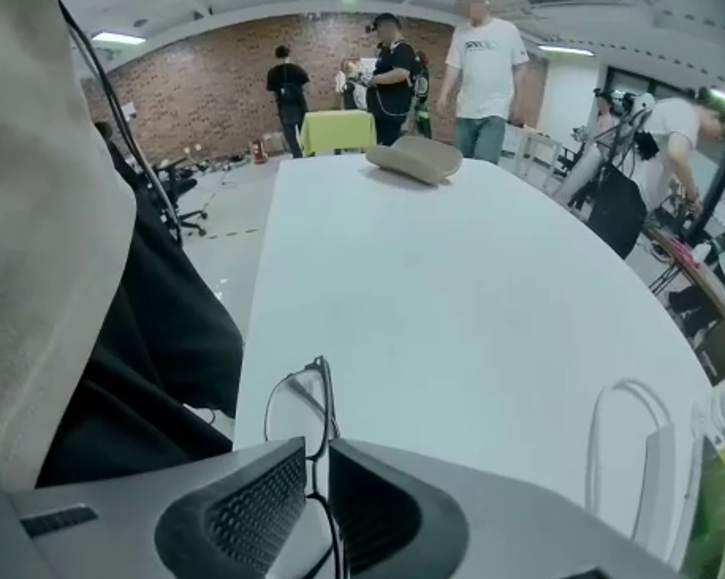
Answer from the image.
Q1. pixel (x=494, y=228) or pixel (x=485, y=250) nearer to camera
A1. The nearer one is pixel (x=485, y=250).

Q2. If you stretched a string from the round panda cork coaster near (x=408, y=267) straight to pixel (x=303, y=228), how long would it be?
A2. I can't spot any round panda cork coaster.

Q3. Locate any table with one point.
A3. (x=448, y=285)

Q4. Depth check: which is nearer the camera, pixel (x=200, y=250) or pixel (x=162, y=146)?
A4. Pixel (x=200, y=250) is closer.

